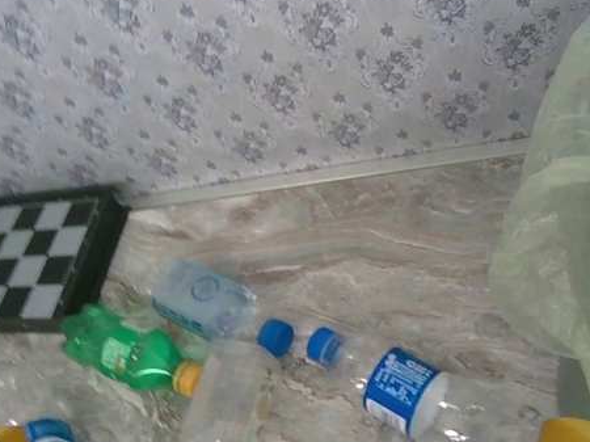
Question: Camera distance of the blue-capped bottle at <401, 391>?
a: 37 cm
b: 96 cm
c: 59 cm
Answer: a

Question: Give me the range from the camera to the point at <380, 152>.
a: 39 cm
b: 60 cm
c: 93 cm
Answer: b

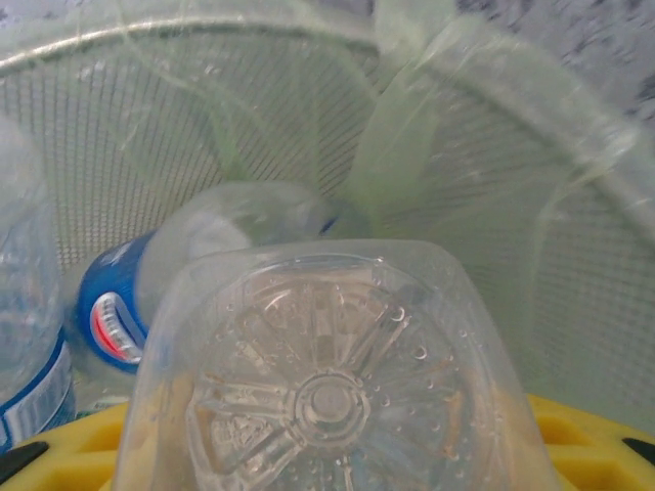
Question: Camera distance of the point at <568, 205>?
a: 9 cm
b: 19 cm
Answer: a

Question: Give me the range from the camera to the point at <384, 38>.
a: 10 cm
b: 7 cm
Answer: a

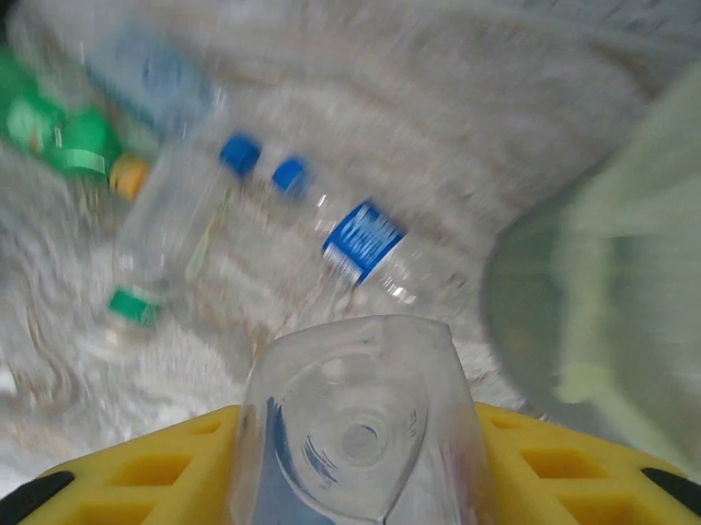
Question: Camera distance of the point at <77, 210>?
a: 35 cm
b: 17 cm
c: 147 cm
d: 72 cm
Answer: a

Question: Give me the range from the camera to the point at <19, 434>.
a: 70 cm
b: 15 cm
c: 149 cm
d: 33 cm
Answer: d

